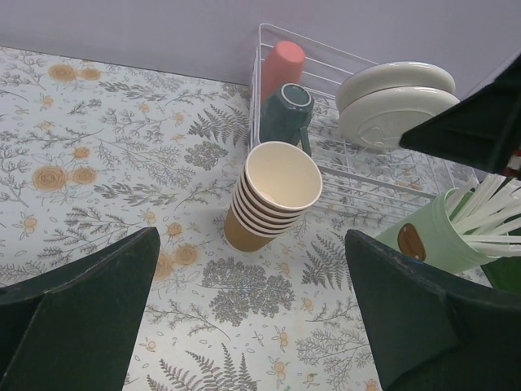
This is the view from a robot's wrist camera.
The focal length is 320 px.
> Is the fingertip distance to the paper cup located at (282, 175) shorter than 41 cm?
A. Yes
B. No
A.
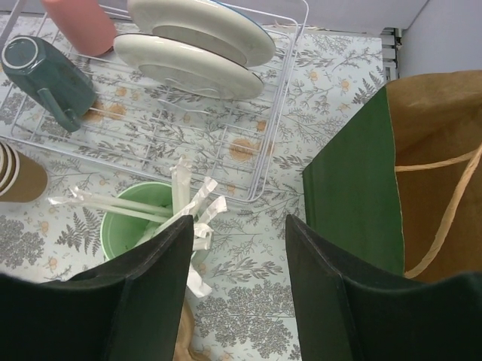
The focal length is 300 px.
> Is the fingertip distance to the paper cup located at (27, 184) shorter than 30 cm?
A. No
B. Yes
A.
